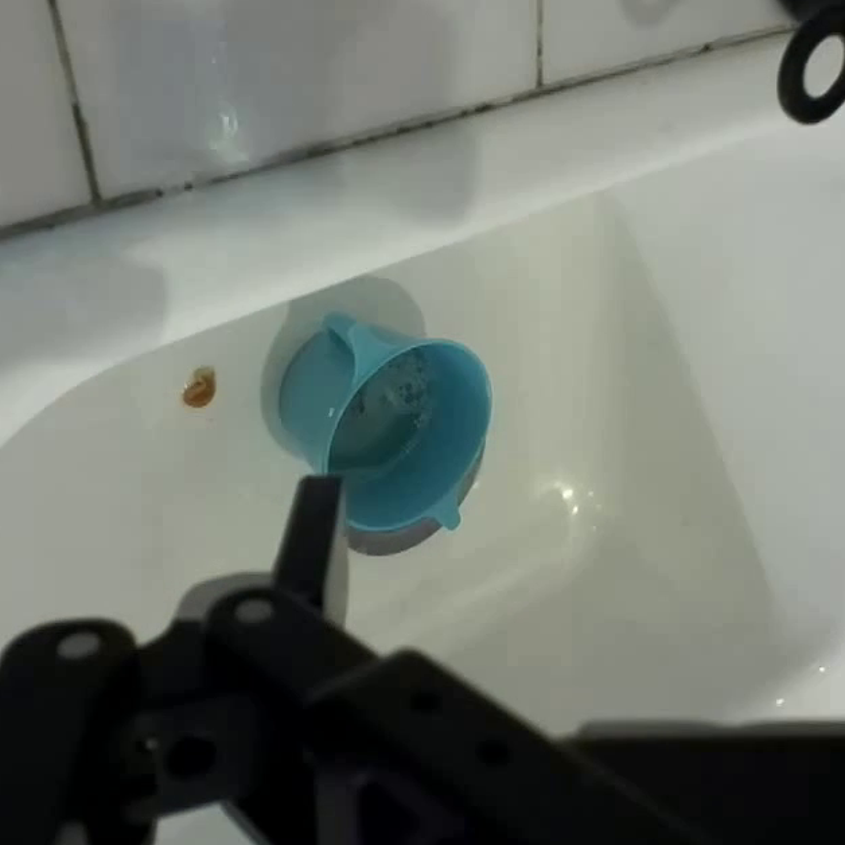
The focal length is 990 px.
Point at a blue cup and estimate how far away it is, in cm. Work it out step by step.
Position in the image: (450, 429)
Endpoints: (270, 411), (479, 465)
Apparent size = sqrt((479 - 270)^2 + (465 - 411)^2) = 216 px
Physical size ≈ 10.6 cm
Distance = focal length * physical size / apparent size = 990 * 10.6 / 216 = 48.6 cm
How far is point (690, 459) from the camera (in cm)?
58.6
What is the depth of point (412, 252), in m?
0.235
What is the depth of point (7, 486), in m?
0.412
